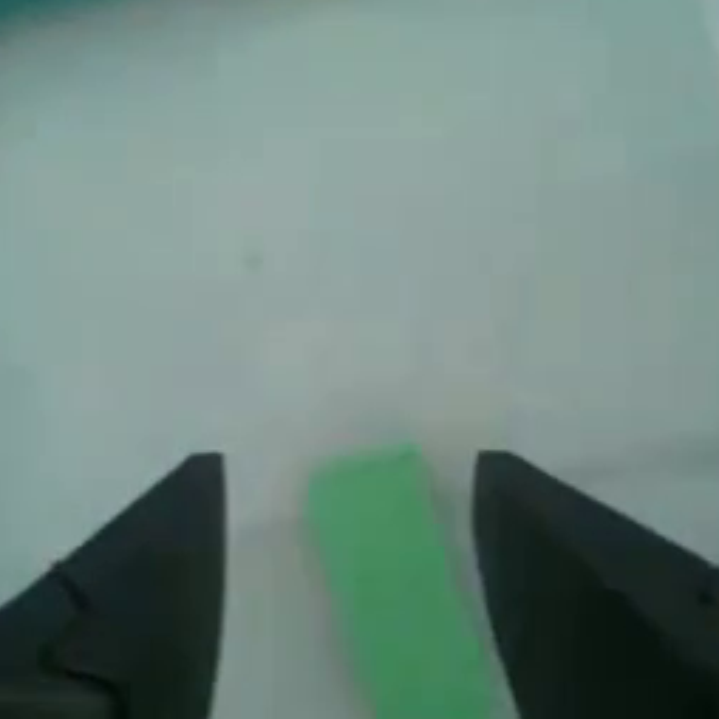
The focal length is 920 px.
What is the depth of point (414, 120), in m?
0.17
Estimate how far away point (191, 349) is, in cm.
17.0
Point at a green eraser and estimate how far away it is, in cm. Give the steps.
Location: (397, 607)
Opposite edges: (338, 633), (462, 594)
Span in pixels = √((462 - 338)² + (633 - 594)²) = 130 px
True span ≈ 2.2 cm
Distance from the camera = focal length · true span / span in pixels = 920 · 2.2 / 130 = 15.6 cm
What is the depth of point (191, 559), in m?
0.08
